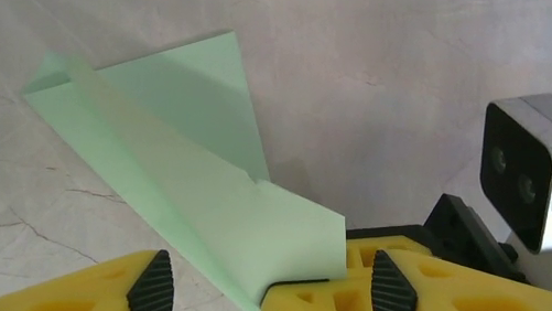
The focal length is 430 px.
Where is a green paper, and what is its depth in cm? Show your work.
Pixel: (162, 124)
Opposite edges: (125, 63), (339, 277)
Apparent size = sqrt((339 - 125)**2 + (277 - 63)**2) = 303 px
Actual size ~ 10.6 cm
Distance = focal length * actual size / apparent size = 430 * 10.6 / 303 = 15.0 cm
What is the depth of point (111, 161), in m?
0.145
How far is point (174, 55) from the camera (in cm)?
15.7
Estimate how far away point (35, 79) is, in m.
0.128
